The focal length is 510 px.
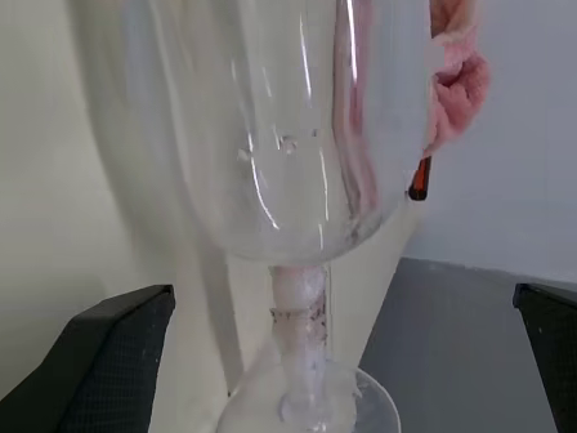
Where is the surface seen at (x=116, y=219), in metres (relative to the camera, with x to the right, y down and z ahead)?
(-0.039, 0.001, 0.115)

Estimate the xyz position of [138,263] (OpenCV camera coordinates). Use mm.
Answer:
(-36, 11, 123)

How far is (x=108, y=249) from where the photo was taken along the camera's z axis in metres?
0.113

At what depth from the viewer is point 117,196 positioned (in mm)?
115

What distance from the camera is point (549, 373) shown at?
3.47 inches

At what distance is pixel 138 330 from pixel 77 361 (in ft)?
0.058

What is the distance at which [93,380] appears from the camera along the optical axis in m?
0.063

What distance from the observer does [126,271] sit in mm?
119

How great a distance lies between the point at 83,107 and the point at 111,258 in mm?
33

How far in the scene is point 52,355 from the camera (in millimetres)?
68

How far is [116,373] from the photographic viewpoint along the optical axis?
0.070 m

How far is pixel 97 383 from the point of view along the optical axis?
0.210 feet

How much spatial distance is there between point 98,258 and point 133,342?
3.7 centimetres

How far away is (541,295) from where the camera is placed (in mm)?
93

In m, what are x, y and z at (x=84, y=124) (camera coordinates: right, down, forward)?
(-0.042, -0.019, 0.106)
